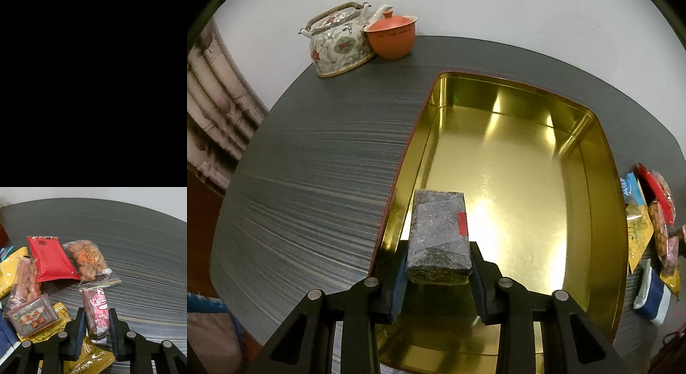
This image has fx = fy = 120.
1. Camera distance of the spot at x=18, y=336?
11.3 cm
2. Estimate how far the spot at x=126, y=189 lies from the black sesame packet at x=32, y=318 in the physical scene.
43.3 cm
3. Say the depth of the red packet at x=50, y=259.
16.3 cm
